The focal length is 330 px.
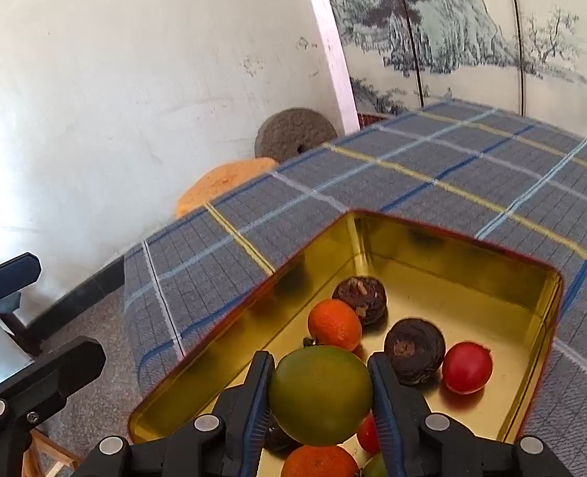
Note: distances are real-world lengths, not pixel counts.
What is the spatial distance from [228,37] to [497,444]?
1.71 metres

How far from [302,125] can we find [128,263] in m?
1.41

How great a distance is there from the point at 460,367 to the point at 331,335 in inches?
3.19

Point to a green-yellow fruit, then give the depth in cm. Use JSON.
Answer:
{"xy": [320, 397], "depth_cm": 8.6}

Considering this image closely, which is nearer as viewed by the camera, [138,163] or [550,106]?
[550,106]

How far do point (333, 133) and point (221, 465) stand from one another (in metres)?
1.80

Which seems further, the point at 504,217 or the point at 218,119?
the point at 218,119

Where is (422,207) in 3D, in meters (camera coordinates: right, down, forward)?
(0.136, -0.036, 0.326)

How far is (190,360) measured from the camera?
0.18 meters

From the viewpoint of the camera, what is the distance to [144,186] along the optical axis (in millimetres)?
1486

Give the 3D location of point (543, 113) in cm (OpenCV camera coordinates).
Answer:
(79.4, -44.0, 77.2)

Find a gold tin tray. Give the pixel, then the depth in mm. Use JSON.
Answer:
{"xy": [495, 262], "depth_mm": 189}

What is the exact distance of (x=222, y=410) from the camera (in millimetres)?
81

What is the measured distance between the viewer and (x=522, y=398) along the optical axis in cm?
14.1

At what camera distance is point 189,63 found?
133.3 centimetres

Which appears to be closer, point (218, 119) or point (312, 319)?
point (312, 319)

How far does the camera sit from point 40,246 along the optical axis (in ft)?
4.25

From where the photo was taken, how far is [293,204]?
15.82 inches

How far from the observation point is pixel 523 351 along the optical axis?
0.542 feet

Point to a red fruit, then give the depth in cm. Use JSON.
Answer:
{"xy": [467, 368], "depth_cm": 15.1}
